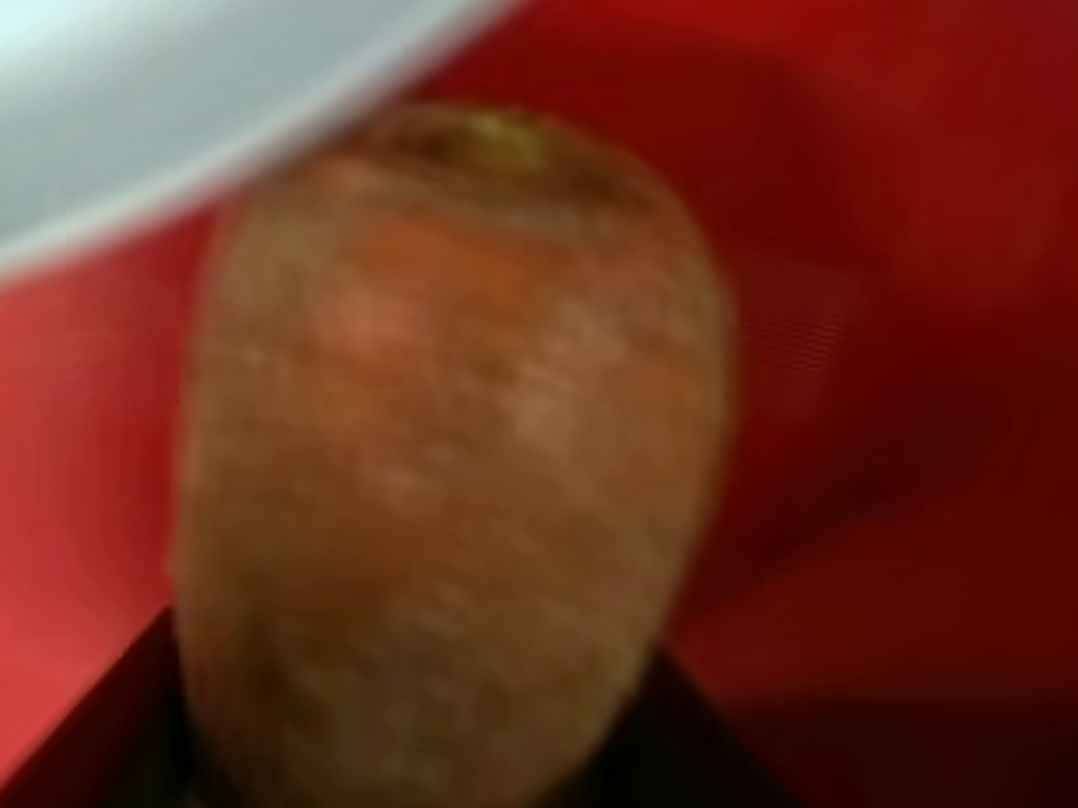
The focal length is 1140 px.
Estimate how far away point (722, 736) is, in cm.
6.8
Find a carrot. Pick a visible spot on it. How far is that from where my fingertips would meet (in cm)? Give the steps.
Where the fingertips would meet: pixel (391, 658), depth ≈ 9.5 cm
Carrot: pixel (460, 355), depth ≈ 6.5 cm
Forward = object depth − fingertip depth = 6.5 − 9.5 = -3.0 cm
Right of the fingertips ≈ 0.4 cm
Down from the fingertips ≈ -2.8 cm
Total distance = √(forward² + right² + down²) = √((-3.0)² + 0.4² + (-2.8)²) = 4.1 cm
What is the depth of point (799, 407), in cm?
9.2
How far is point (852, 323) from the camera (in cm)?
9.0
